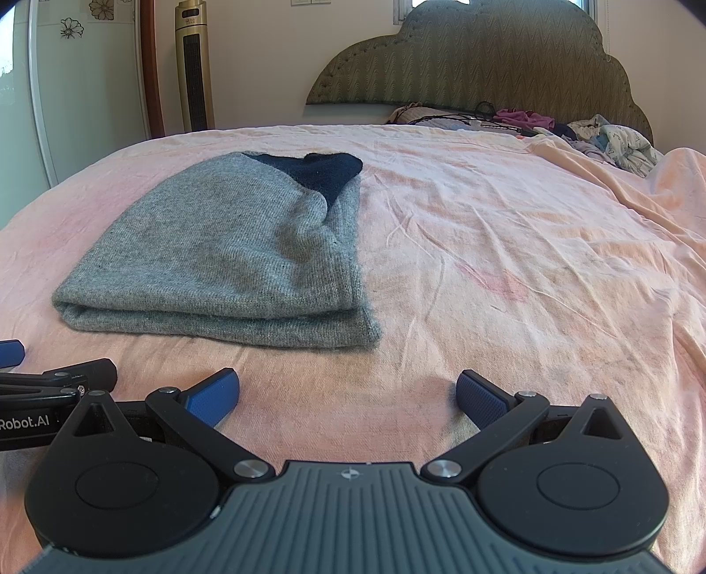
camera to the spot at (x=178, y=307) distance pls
It's about 15.6 cm away.

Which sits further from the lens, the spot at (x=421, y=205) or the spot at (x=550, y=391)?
My answer is the spot at (x=421, y=205).

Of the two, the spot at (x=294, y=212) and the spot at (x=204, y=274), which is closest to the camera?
The spot at (x=204, y=274) is closest.

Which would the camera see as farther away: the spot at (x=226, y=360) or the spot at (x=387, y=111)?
The spot at (x=387, y=111), I'd say.

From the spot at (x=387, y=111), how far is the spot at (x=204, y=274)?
That's roughly 141.7 cm.

